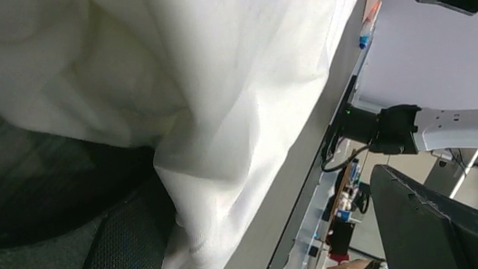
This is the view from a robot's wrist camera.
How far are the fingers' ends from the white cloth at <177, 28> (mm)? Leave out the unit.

83

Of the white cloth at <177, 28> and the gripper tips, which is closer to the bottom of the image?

the gripper tips

